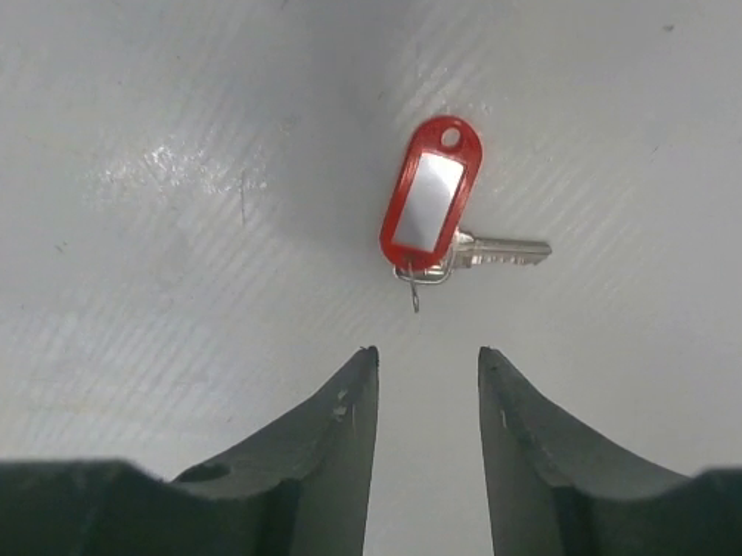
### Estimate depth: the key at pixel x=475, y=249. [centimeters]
Around 19 centimetres.

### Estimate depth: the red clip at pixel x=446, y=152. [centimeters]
Around 17 centimetres.

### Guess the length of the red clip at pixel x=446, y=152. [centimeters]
Around 5 centimetres.

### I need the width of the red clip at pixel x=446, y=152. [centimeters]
Around 2 centimetres.

